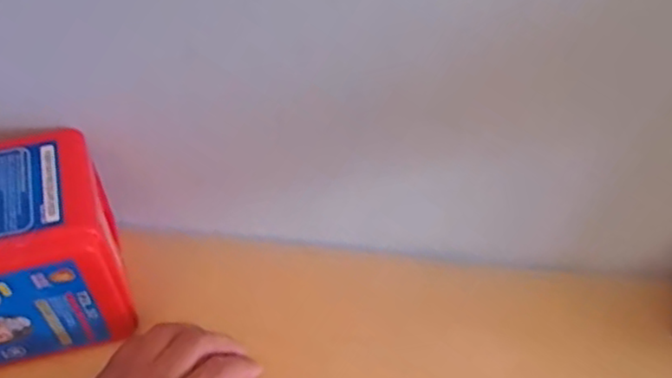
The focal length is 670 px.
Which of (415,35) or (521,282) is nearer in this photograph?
(521,282)

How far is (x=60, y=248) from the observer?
1.345ft

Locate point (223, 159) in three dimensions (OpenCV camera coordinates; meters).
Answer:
(-0.107, -0.027, 0.633)

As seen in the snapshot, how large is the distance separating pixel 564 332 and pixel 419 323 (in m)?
0.116

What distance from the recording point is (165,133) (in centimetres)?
60.6

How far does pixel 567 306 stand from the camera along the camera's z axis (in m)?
0.553

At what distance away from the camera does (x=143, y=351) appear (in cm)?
46.2

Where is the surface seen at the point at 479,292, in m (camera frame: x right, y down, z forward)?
(0.118, 0.087, 0.561)

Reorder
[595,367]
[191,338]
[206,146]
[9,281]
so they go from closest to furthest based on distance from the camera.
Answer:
1. [9,281]
2. [191,338]
3. [595,367]
4. [206,146]

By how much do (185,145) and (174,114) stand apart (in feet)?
0.095

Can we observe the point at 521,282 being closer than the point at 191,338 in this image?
No

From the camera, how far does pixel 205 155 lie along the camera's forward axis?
627 millimetres

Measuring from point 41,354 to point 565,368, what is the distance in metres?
0.409

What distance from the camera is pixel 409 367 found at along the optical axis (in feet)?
1.755

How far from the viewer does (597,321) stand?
21.61 inches

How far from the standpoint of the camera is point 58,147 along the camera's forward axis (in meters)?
0.462

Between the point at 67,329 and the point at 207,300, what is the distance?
11.7 centimetres

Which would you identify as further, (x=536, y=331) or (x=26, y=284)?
(x=536, y=331)

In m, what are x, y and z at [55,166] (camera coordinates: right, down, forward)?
(-0.189, -0.015, 0.448)

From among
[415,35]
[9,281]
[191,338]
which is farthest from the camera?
[415,35]

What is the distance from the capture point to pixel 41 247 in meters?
0.407

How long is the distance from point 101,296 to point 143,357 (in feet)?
0.170

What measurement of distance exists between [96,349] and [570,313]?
381 millimetres
